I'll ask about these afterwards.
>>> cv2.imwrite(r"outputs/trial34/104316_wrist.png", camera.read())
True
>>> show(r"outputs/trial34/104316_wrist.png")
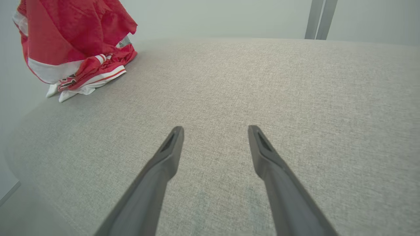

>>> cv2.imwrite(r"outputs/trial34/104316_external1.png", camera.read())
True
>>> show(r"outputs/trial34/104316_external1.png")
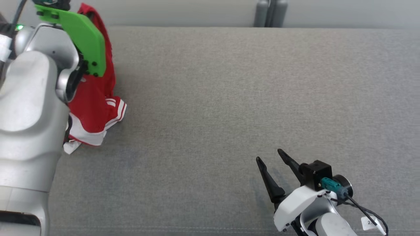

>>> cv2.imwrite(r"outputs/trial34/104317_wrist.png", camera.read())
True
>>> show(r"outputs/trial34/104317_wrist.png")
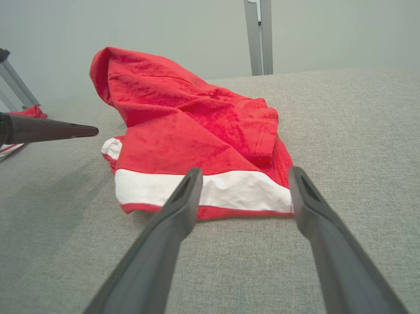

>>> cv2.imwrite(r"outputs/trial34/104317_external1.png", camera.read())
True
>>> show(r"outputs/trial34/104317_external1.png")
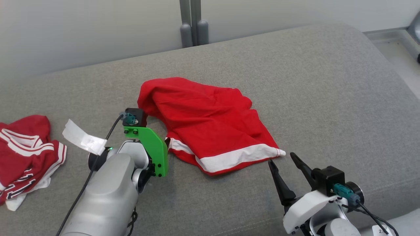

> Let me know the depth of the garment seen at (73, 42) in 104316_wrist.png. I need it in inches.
11.1
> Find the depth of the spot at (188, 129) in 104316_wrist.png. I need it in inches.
8.5
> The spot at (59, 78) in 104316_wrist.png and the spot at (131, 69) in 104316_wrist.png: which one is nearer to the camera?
spot at (59, 78) in 104316_wrist.png
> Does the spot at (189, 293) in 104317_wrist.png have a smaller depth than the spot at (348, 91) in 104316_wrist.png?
Yep
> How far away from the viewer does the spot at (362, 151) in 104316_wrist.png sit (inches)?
6.0
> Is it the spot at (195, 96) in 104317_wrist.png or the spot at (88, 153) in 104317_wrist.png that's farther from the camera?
spot at (88, 153) in 104317_wrist.png
